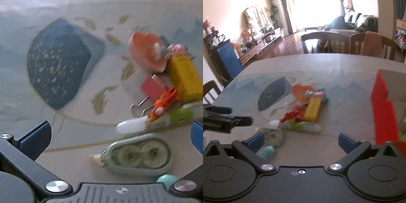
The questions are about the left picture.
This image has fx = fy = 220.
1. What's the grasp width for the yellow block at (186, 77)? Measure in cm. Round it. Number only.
4
